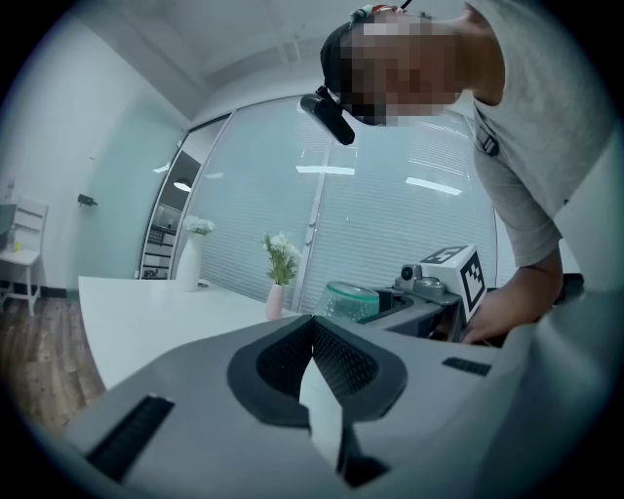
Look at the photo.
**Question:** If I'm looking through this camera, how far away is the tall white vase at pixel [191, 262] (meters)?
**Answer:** Roughly 0.502 m.

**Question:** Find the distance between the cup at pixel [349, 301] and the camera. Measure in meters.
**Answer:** I'd say 0.121 m.

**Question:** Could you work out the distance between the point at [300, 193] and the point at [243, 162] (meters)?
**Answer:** The distance is about 0.562 m.

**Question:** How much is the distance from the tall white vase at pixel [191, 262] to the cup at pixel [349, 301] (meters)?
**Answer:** Around 0.649 m.

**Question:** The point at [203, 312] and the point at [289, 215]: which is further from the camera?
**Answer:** I think the point at [289, 215].

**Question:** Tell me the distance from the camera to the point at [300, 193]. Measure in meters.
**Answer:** Around 0.772 m.

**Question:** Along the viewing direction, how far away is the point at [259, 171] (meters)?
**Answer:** Close to 0.866 m.

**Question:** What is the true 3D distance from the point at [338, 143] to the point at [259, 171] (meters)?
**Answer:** It's about 0.526 m.

